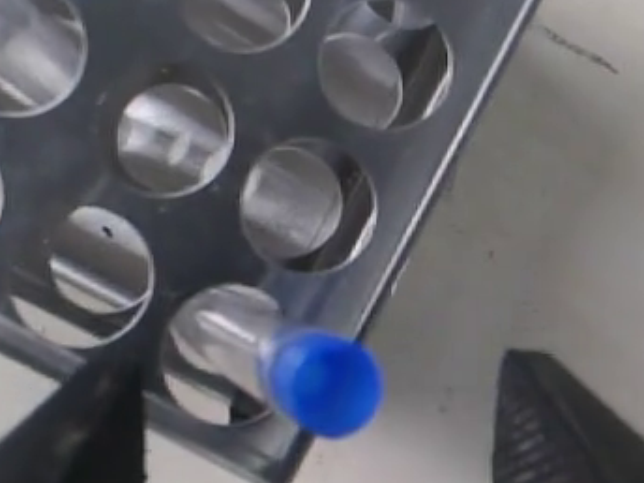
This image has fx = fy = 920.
Q: Estimate the distance from the camera to point [272, 300]. Answer in centimeters. Return JSON.
A: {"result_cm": 14.7}
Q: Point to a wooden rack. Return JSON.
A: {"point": null}
Q: Depth reading at the rack at [439, 133] in centimeters? Return JSON.
A: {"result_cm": 14.5}
Q: In this image, is point [285, 133] over 10 centimetres away from the camera? Return JSON.
A: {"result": true}
